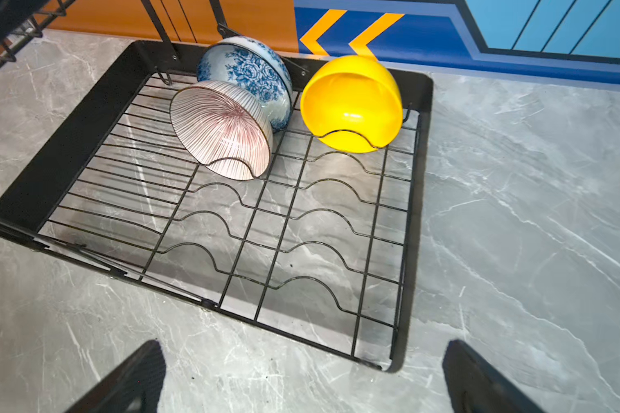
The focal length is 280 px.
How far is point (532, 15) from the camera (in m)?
0.354
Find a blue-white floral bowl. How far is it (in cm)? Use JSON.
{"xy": [237, 62], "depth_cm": 34.3}
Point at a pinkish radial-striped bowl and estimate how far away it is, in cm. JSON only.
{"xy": [217, 118], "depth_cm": 33.0}
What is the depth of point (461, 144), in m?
0.347
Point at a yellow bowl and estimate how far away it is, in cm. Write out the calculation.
Position in the image: (351, 98)
Edge pixels: (351, 55), (351, 151)
Apparent span = 151 − 55 = 96 px
Physical span ≈ 10.6 cm
Distance from the camera = focal length × physical span ÷ apparent span = 280 × 10.6 ÷ 96 = 30.9 cm
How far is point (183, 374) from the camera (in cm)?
25.8
